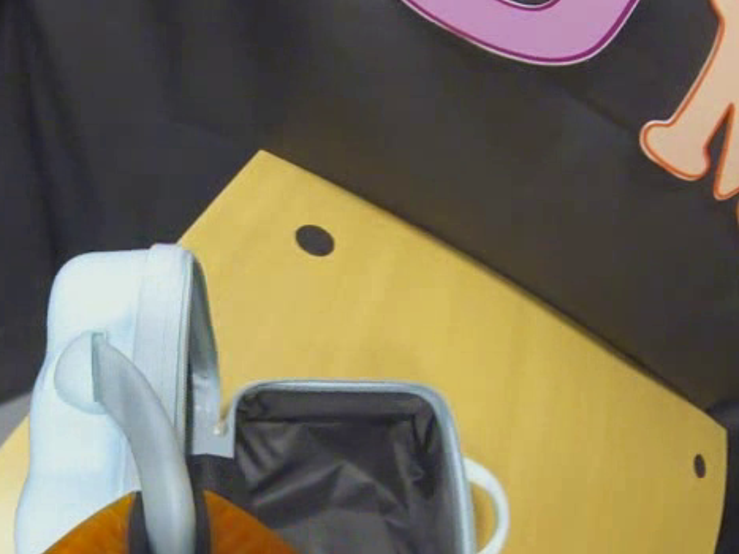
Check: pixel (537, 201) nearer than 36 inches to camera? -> Yes
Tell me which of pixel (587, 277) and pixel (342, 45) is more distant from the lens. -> Probably pixel (587, 277).
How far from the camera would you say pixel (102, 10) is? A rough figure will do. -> Roughly 21 inches.
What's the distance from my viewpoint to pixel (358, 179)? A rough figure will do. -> Depth: 28 inches.
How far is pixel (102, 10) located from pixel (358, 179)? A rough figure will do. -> My estimate is 18 inches.
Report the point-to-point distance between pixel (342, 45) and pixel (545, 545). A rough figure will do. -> The distance is about 28 inches.
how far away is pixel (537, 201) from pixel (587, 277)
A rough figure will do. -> 6 inches
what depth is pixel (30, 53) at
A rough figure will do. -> It's 22 inches away.
